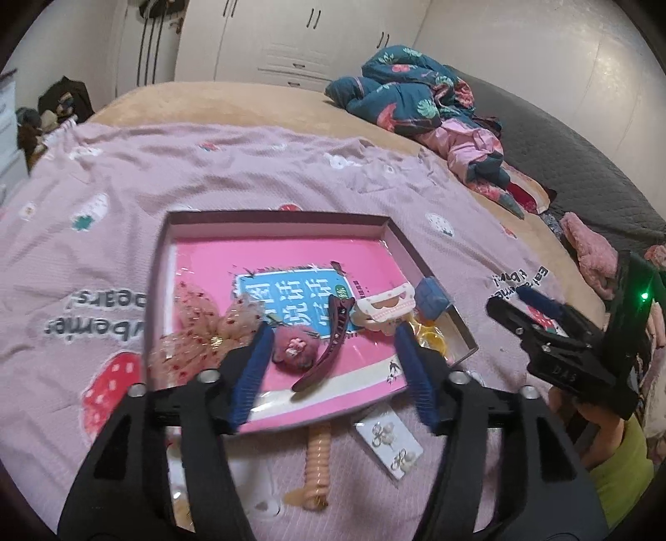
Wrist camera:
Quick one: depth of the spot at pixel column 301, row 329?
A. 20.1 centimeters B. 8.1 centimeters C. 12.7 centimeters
A

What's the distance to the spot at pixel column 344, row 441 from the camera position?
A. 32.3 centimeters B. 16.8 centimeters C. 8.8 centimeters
B

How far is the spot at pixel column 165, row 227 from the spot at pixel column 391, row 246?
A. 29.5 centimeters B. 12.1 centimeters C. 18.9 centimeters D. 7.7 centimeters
A

